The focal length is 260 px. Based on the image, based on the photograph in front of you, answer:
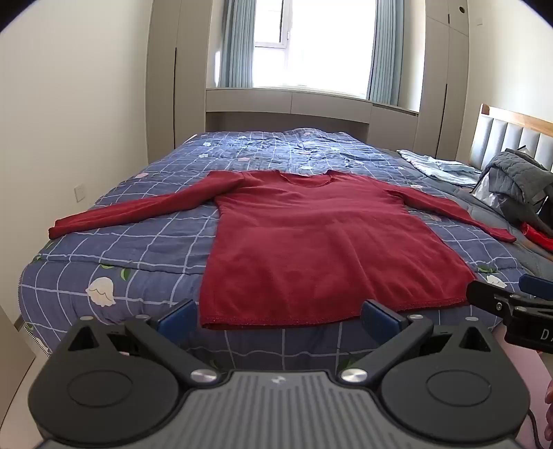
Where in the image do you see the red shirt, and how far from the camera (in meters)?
(311, 242), 0.376 meters

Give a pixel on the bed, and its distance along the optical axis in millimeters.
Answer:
(145, 276), 295 millimeters

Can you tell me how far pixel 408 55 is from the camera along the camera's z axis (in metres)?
1.830

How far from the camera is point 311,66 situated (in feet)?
6.964

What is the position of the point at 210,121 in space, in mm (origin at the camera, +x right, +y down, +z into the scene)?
(-597, -1018, 1988)

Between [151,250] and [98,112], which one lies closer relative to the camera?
[151,250]

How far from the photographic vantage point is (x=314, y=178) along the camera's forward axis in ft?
2.220

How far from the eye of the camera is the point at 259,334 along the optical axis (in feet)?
0.852

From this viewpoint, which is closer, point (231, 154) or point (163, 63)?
point (231, 154)

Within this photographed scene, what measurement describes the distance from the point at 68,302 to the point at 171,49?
7.073ft

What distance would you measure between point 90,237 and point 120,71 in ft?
5.523

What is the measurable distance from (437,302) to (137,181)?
2.313 ft

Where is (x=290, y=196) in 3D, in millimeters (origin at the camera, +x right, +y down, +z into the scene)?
(22, -94, 548)

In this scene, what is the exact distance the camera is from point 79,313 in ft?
0.831

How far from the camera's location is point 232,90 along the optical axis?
1770 mm

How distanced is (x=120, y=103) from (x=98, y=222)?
1583 millimetres

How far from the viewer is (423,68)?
1622 mm

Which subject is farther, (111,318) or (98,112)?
(98,112)

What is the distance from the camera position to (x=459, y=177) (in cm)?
110.4
